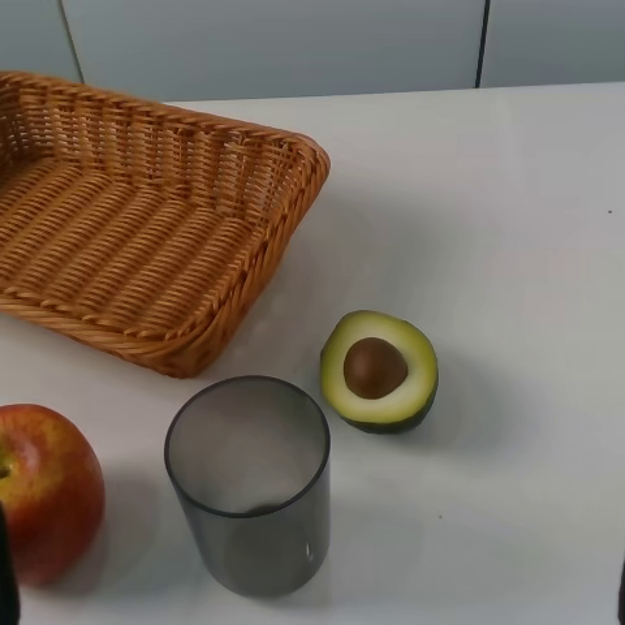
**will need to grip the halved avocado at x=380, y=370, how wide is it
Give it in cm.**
Somewhere near 6.9 centimetres.

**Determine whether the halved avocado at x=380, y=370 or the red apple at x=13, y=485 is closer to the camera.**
It looks like the red apple is nearer.

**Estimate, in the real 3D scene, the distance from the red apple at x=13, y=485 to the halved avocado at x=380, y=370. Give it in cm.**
Roughly 18.9 centimetres in a straight line.

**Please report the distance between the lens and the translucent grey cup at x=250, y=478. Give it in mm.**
The camera is 402 millimetres from the translucent grey cup at x=250, y=478.

